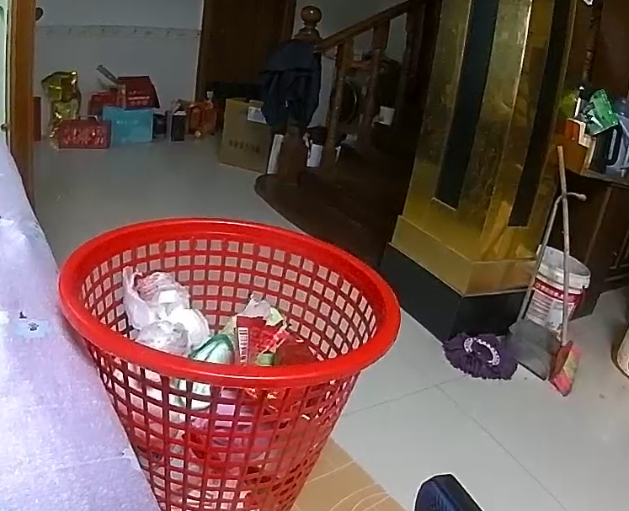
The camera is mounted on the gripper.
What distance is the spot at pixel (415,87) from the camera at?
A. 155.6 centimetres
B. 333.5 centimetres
B.

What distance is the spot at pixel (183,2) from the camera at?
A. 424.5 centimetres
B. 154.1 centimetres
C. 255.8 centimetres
A.

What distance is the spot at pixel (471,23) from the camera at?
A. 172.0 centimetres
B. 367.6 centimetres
A.

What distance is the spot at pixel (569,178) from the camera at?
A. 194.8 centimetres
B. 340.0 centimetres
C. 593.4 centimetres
A.

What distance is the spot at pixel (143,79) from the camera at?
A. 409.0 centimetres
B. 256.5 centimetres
A.

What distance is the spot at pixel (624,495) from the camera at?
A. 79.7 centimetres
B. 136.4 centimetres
B.

